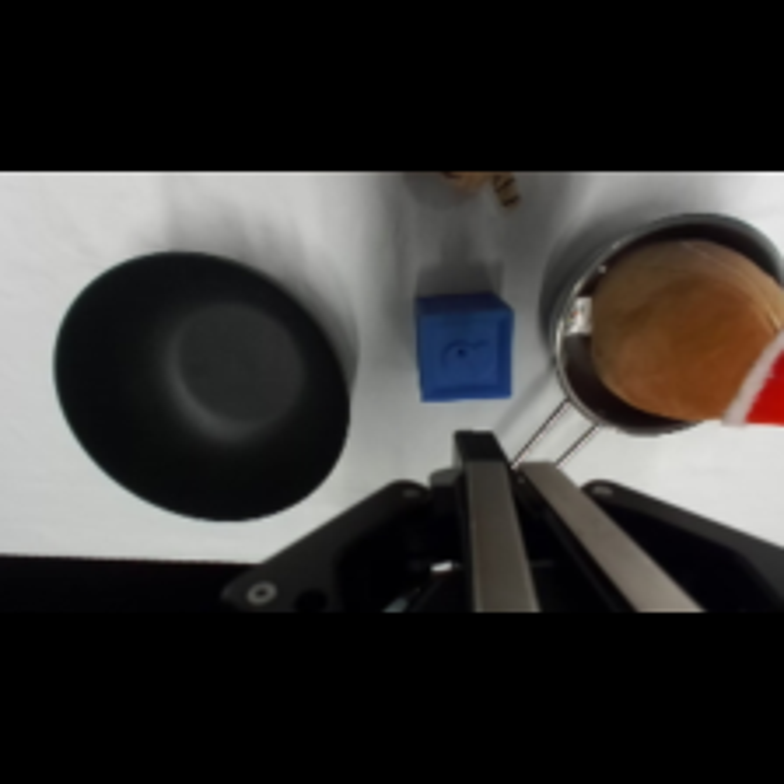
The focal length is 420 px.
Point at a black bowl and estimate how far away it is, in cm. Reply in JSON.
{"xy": [194, 383], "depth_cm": 31.6}
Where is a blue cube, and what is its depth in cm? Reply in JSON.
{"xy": [463, 344], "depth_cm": 25.5}
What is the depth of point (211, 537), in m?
0.376
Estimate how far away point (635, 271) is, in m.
0.245
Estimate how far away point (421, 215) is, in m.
0.272
